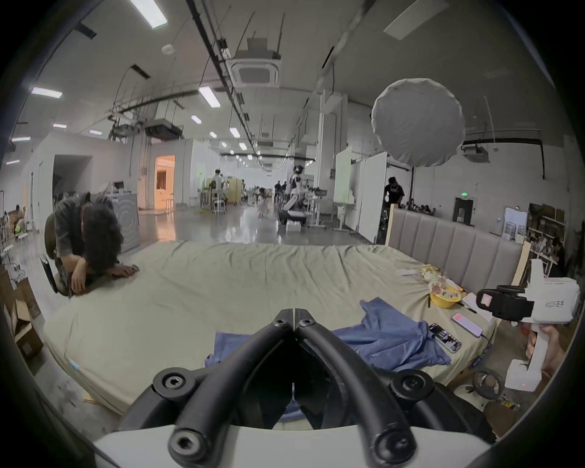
1. Can you tell how far the spot at pixel column 237, row 195 is from the camera? Answer in m.
6.89
2. Could you estimate how far the spot at pixel column 268, row 270 is from the camera? Answer in m.
0.86
3. Say the depth of the spot at pixel column 303, row 87. Answer in m.
5.04
